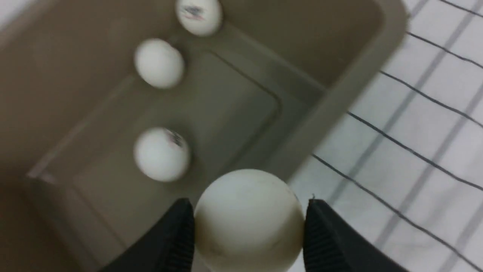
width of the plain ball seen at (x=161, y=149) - 4.4 cm.
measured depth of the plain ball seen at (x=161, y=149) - 25.0 cm.
